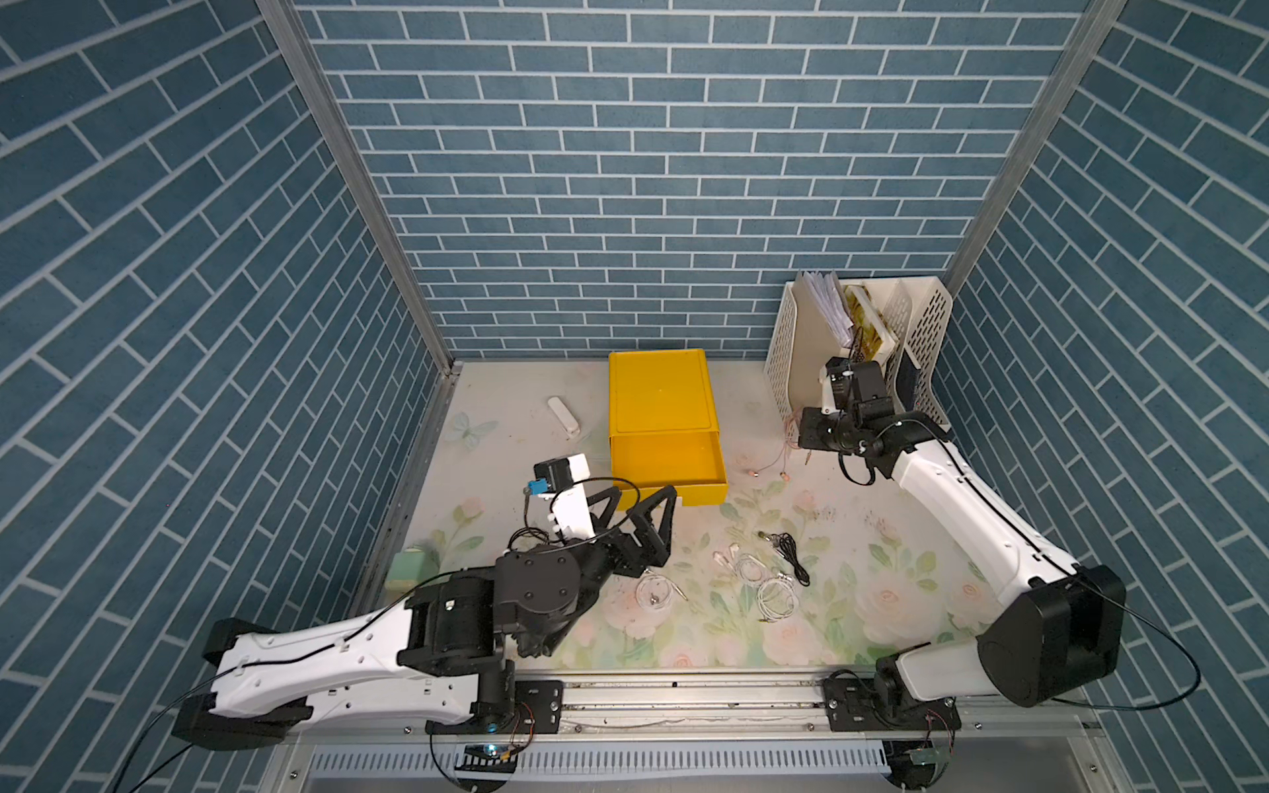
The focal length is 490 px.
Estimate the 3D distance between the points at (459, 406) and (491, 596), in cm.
77.4
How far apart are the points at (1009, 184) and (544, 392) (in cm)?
103.7
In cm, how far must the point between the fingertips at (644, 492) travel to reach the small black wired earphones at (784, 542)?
44.7
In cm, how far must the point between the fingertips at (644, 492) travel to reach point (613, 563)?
10.4
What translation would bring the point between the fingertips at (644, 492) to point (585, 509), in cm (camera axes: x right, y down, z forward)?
-5.8, 0.1, -9.4
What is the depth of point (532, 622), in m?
0.41
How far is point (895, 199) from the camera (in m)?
0.95
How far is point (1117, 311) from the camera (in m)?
0.70
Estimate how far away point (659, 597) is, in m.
0.86
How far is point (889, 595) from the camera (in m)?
0.87
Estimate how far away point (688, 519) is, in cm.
95.9
